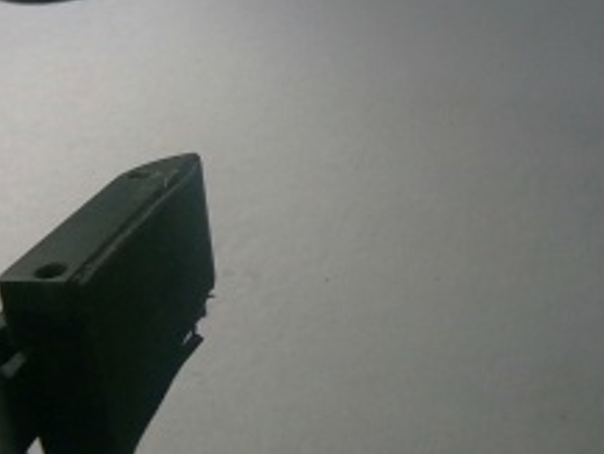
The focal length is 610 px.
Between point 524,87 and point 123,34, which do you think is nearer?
point 524,87

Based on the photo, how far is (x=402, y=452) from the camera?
0.440ft

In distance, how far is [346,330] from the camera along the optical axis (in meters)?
0.152

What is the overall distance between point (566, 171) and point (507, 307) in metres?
0.042

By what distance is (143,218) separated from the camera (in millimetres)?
83

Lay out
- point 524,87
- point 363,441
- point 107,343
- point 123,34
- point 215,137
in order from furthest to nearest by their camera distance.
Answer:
point 123,34 > point 215,137 > point 524,87 > point 363,441 > point 107,343

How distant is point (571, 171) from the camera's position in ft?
0.503

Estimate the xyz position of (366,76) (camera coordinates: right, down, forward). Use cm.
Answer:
(2.1, -4.8, 19.0)

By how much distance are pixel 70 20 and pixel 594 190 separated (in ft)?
0.670

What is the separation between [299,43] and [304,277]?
0.087 metres

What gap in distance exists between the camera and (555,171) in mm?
155

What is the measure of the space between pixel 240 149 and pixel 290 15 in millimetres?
58

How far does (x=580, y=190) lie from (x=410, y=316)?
56 millimetres

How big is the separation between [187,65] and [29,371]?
0.159m

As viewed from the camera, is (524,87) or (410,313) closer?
(410,313)

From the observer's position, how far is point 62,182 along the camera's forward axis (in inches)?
8.05

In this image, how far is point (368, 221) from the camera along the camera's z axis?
0.164m

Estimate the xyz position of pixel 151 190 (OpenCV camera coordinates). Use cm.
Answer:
(-2.0, -0.5, 8.9)

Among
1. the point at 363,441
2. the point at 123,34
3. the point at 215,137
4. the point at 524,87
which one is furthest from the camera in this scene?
the point at 123,34

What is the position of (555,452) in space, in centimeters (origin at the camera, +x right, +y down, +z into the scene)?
(5.4, 4.8, 12.4)

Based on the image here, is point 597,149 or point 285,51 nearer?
point 597,149

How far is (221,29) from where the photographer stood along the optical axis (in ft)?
0.721

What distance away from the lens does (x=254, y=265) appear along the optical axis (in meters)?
0.168
